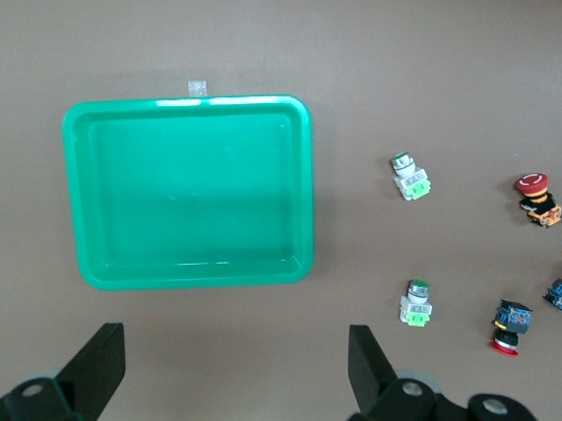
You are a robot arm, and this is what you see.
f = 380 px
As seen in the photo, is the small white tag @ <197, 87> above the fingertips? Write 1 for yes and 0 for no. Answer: 1.
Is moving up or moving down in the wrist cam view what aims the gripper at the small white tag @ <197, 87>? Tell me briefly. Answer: Move up in the image.
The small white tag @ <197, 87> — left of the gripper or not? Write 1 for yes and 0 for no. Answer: 1
